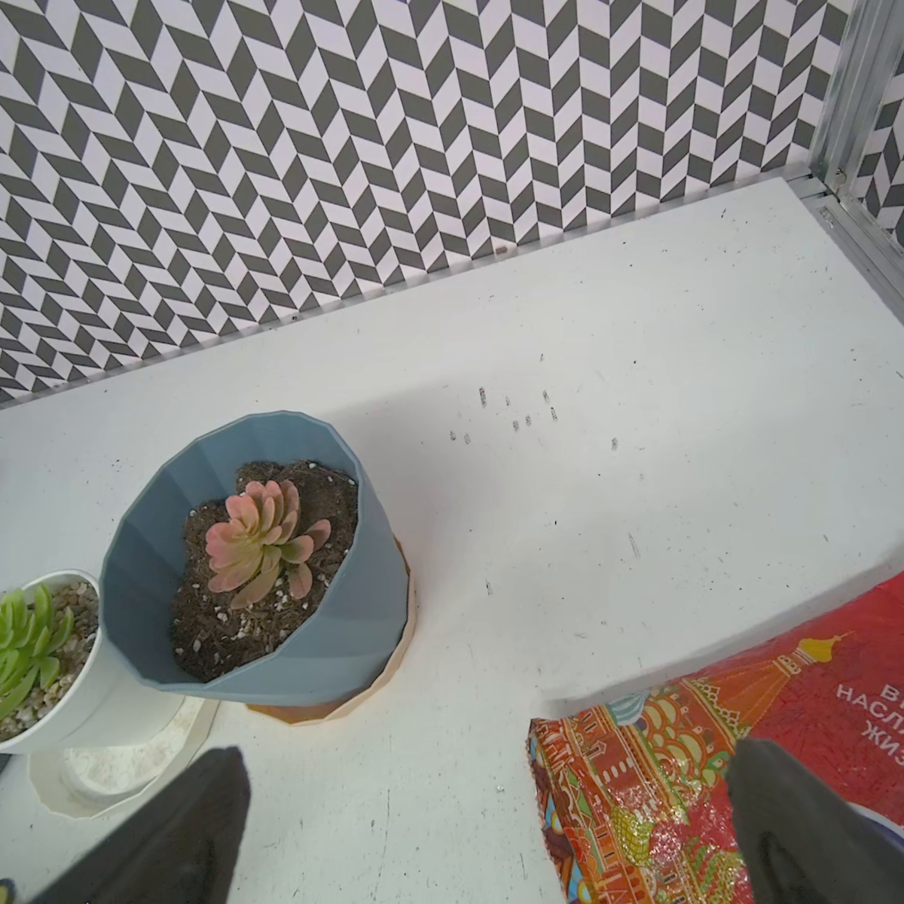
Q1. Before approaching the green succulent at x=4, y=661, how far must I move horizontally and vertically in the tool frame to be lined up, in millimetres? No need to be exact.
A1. Go 231 millimetres left and 109 millimetres down.

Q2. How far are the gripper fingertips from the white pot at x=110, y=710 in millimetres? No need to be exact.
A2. Approximately 269 millimetres.

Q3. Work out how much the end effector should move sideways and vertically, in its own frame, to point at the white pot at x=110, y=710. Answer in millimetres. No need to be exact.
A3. It's 188 millimetres left and 144 millimetres down in the gripper's frame.

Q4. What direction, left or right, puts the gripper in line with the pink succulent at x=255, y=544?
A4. Hmm, left.

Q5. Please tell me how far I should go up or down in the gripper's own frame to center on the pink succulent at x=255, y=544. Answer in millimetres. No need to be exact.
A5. It's 50 millimetres down.

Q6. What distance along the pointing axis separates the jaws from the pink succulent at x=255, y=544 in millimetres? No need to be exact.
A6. Looks like 138 millimetres.

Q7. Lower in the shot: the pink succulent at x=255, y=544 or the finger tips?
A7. The finger tips are lower in the shot.

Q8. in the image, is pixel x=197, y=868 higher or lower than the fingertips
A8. In the image, pixel x=197, y=868 appears lower than the fingertips.

